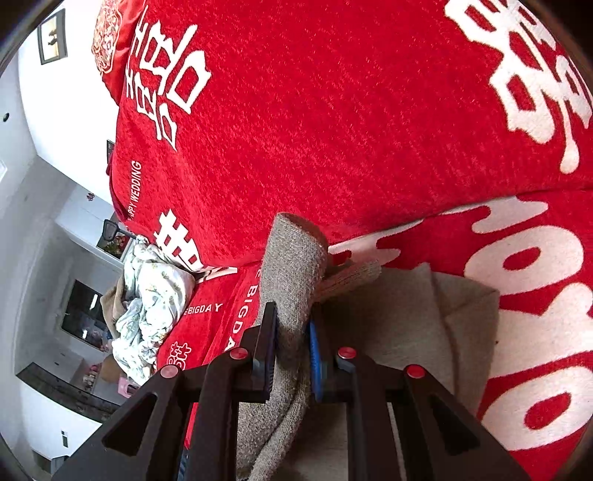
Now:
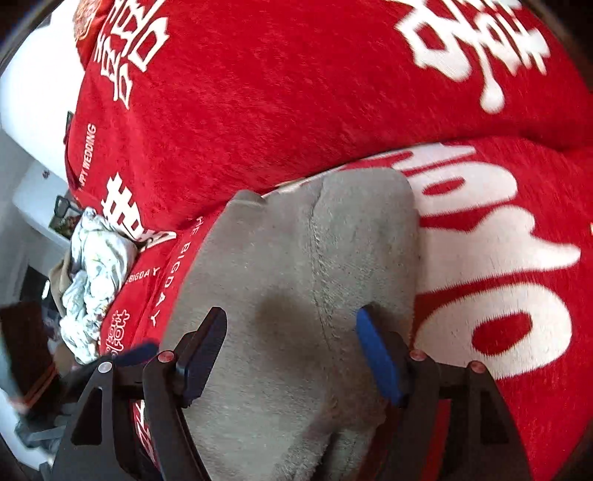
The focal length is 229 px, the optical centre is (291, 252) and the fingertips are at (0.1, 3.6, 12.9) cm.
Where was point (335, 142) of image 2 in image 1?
[419, 206]
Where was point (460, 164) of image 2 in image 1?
[535, 229]
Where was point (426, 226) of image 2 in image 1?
[504, 308]
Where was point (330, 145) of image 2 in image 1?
[414, 208]
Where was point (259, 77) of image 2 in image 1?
[337, 133]
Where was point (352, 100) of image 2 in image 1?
[442, 166]
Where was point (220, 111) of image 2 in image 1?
[291, 168]
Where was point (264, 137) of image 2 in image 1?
[344, 200]
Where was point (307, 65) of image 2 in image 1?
[393, 124]
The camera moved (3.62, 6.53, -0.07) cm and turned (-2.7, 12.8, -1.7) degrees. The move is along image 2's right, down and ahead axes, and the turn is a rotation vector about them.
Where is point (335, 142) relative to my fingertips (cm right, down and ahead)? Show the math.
Same point in image 1: (419, 206)
Lens distortion: too large to triangulate
Depth ≈ 22.3 cm
Right of the camera ≈ 4.8 cm
Down from the camera ≈ -11.9 cm
From the fingertips = (right, down, depth) − fingertips = (4.8, -11.9, 22.3) − (0.1, 3.6, 12.9) = (4.7, -15.5, 9.4) cm
Would closing now pinch that exact spot? no
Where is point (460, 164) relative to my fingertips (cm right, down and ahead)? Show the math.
Same point in image 1: (535, 229)
Lens distortion: too large to triangulate
Depth ≈ 16.9 cm
Right of the camera ≈ 16.9 cm
Down from the camera ≈ -8.8 cm
From the fingertips = (right, down, depth) − fingertips = (16.9, -8.8, 16.9) − (0.1, 3.6, 12.9) = (16.8, -12.4, 4.0) cm
Would closing now pinch that exact spot? no
